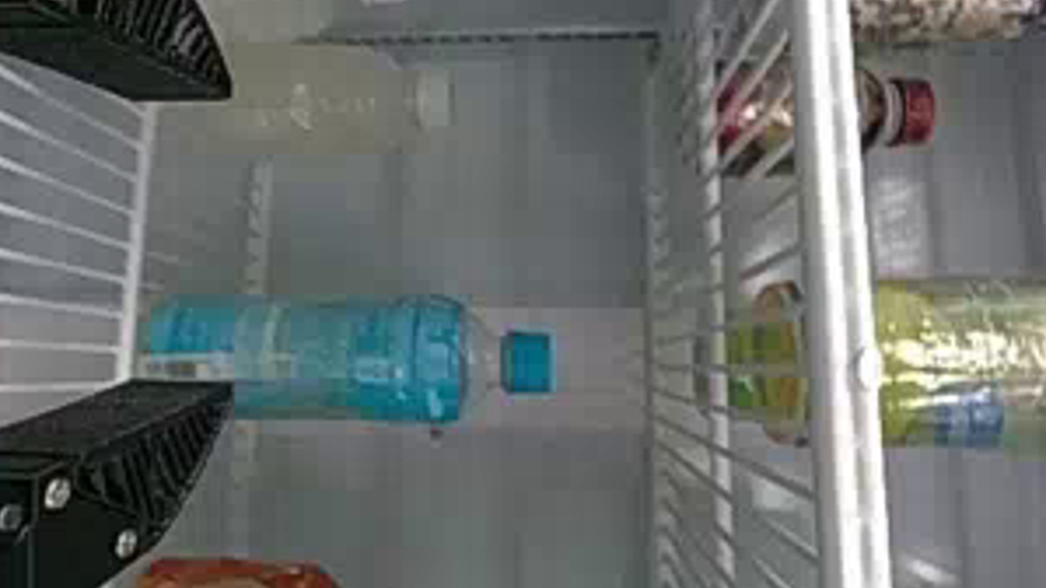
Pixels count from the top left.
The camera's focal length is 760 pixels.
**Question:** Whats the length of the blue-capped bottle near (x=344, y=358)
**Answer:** 199 millimetres

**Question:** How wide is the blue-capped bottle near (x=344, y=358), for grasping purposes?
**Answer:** 56 millimetres

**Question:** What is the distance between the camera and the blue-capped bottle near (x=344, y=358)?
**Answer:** 359 millimetres

